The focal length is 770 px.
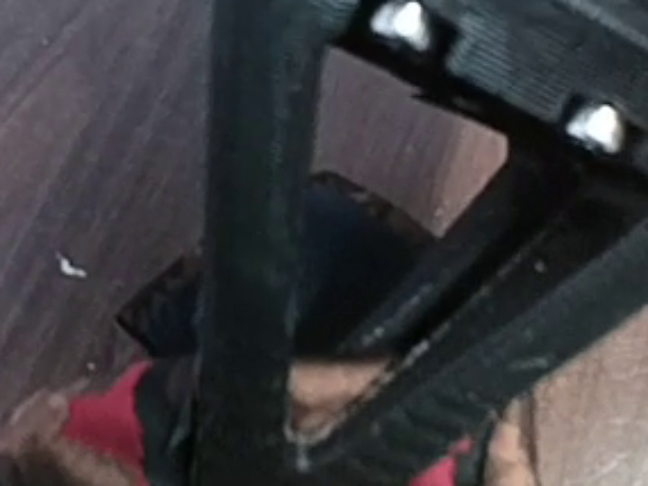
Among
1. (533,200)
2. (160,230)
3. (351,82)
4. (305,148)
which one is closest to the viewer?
(305,148)

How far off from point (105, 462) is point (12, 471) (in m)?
0.012

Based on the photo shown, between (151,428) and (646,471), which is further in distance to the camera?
(646,471)

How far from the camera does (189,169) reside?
17.4 cm

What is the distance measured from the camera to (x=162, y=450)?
0.090 meters

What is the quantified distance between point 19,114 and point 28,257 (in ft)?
0.146

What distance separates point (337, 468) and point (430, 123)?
0.364 feet

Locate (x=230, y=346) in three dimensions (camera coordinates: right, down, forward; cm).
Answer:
(-1.0, 1.1, 8.2)

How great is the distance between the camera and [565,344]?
0.081 metres

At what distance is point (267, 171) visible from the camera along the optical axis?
0.072 m

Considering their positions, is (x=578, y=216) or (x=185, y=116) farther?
(x=185, y=116)

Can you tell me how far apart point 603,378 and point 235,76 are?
109mm

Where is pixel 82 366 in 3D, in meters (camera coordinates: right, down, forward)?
(-0.048, 0.025, 0.147)

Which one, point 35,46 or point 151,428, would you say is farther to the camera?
point 35,46

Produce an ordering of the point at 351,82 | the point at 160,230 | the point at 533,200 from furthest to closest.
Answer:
the point at 351,82 > the point at 160,230 > the point at 533,200

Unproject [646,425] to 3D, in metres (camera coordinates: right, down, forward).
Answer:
(0.063, 0.037, 0.139)

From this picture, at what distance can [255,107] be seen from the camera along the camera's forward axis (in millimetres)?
69

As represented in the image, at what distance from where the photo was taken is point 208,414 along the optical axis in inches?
3.35

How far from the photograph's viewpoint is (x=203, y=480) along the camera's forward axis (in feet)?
0.286

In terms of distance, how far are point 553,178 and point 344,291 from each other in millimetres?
33

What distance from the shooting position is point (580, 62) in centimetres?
6.5

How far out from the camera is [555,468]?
13.6cm
